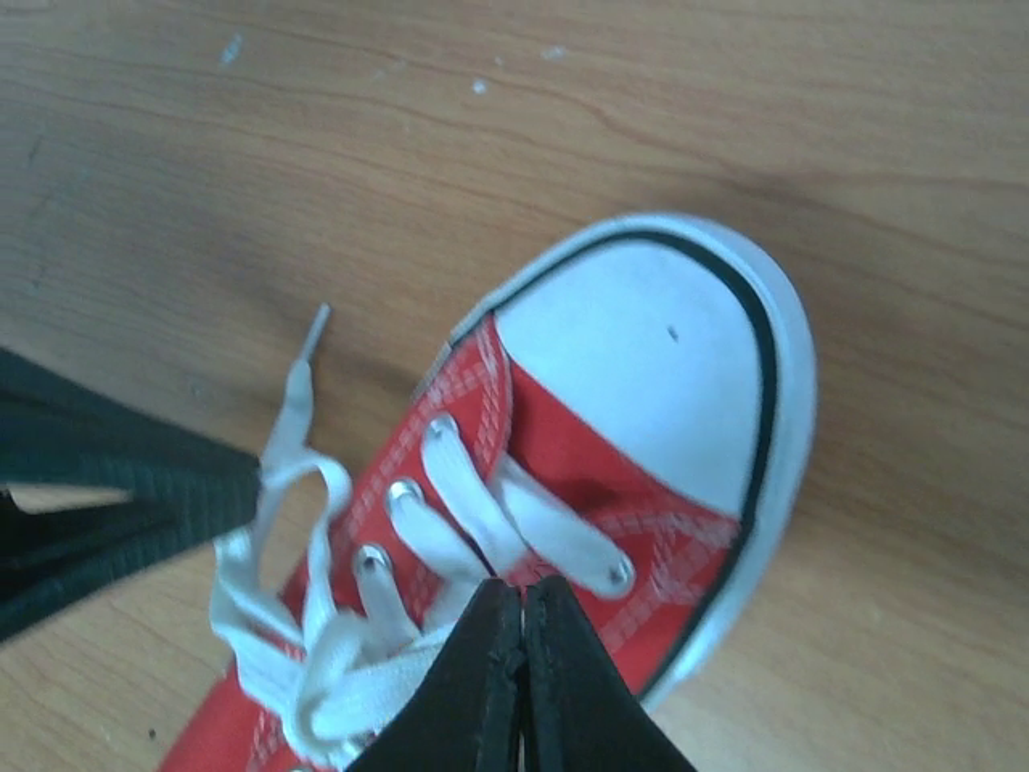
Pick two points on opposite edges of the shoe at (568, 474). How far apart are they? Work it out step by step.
True size ≈ 14.1 cm
Endpoints: (216, 547), (812, 425)
Size in pixels = √((812 - 216)² + (547 - 425)²) = 608 px
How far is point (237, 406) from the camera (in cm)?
20.8
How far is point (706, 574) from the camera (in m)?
0.13
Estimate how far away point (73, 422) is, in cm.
13.1
